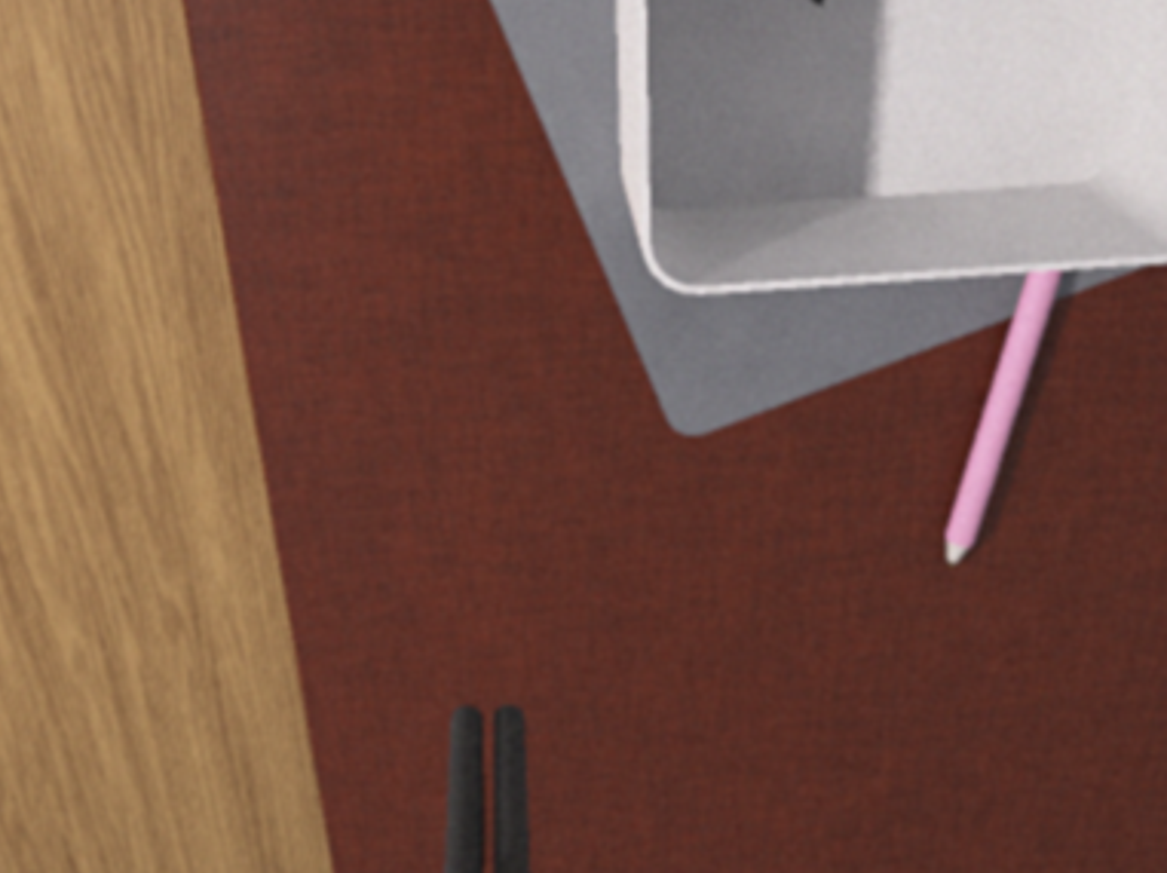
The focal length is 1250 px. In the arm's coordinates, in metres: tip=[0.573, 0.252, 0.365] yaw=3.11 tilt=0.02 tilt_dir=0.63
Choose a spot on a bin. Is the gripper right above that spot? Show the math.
Bin: pixel (947, 59)
Where the gripper would land: (503, 136)
Gap right in the picture ≈ 0.143 m
Gap up in the picture ≈ 0.026 m
Picture right, in the arm's axes = (cos(yaw), sin(yaw)) = (cos(3.11), sin(3.11)) = (-1.000, 0.032)
Picture up, in the arm's axes = (-sin(yaw), cos(yaw)) = (-0.032, -1.000)
Move = gap right × picture right + gap up × picture up = 0.143 × (-1.000, 0.032) + 0.026 × (-0.032, -1.000) = (-0.144, -0.021) m
Target = tip + move = (0.573, 0.252) + (-0.144, -0.021) = (0.429, 0.231) m
Distance to move = √((-0.144)² + (-0.021)²) = 0.146 m
Lined up (within 0.02 m)? 0.146 ≥ 0.02, so no
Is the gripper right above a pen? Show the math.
Pen: pixel (1003, 408)
Where the gripper would land: (503, 136)
Gap right in the picture ≈ 0.182 m
Gap up in the picture ≈ -0.095 m
Picture right, in the arm's axes = (cos(yaw), sin(yaw)) = (cos(3.11), sin(3.11)) = (-1.000, 0.032)
Picture up, in the arm's axes = (-sin(yaw), cos(yaw)) = (-0.032, -1.000)
Move = gap right × picture right + gap up × picture up = 0.182 × (-1.000, 0.032) + (-0.095) × (-0.032, -1.000) = (-0.179, 0.101) m
Target = tip + move = (0.573, 0.252) + (-0.179, 0.101) = (0.394, 0.353) m
Distance to move = √((-0.179)² + 0.101²) = 0.206 m
Lined up (within 0.02 m)? 0.206 ≥ 0.02, so no
